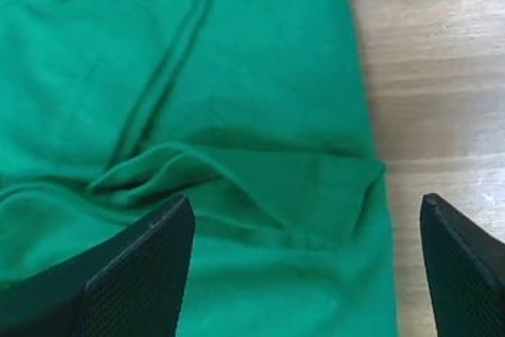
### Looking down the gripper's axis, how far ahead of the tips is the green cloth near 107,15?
3.3 inches

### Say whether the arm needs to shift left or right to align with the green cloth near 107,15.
left

